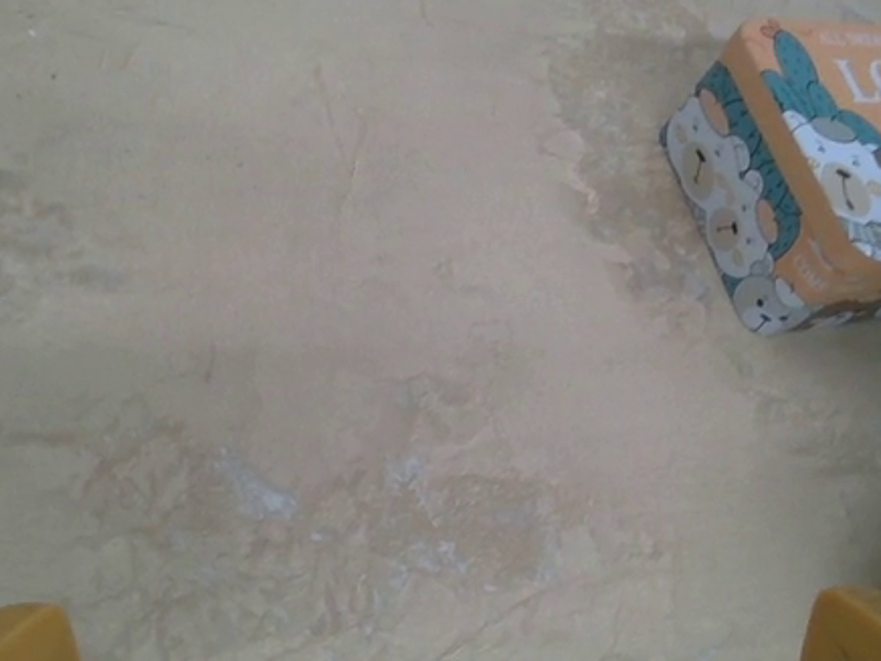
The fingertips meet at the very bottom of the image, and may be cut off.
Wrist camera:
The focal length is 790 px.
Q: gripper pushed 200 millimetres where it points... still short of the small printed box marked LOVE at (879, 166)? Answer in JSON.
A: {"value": true}
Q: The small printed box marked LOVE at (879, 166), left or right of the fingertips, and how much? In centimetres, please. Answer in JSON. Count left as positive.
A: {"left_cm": -19.1}
